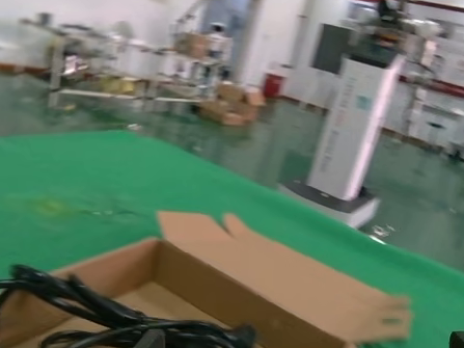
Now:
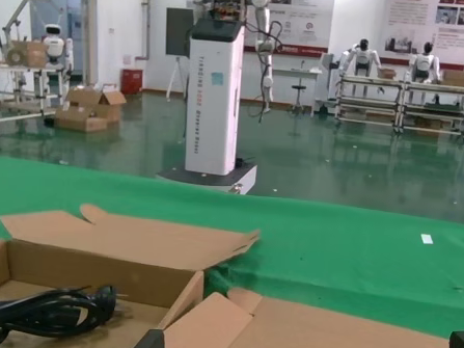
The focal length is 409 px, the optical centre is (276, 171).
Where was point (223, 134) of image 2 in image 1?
[353, 159]
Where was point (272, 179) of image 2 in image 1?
[386, 214]
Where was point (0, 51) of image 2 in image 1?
[170, 39]
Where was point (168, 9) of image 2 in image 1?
[324, 25]
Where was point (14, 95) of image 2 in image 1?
[172, 78]
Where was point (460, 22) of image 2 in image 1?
out of view
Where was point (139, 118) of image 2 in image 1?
[271, 122]
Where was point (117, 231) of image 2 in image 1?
[257, 254]
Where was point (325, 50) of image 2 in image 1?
out of view
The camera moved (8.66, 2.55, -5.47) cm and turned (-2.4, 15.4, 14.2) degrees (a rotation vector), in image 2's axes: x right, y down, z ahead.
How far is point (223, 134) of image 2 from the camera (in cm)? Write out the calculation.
In image 1: (353, 159)
Lens distortion: small
Corrected for the turn = (353, 159) rotated by (2.4, -15.4, -14.2) degrees = (236, 137)
Parallax in x = 236 - 223 = 13 px
Pixels from centre = 236 - 276 = -40 px
Depth = (focal length * move right - pixels from centre * move ahead) / parallax = (409 * 8.66 - (-40) * (-5.47)) / 13 = (3541.94 - 218.8) / 13 = 3323.14 / 13 = 255.6 cm
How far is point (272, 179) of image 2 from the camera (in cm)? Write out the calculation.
In image 1: (386, 214)
Lens distortion: small
Corrected for the turn = (386, 214) rotated by (2.4, -15.4, -14.2) degrees = (279, 182)
Parallax in x = 279 - 272 = 7 px, too small to triangulate
Estimated depth ≈ 353.1 cm
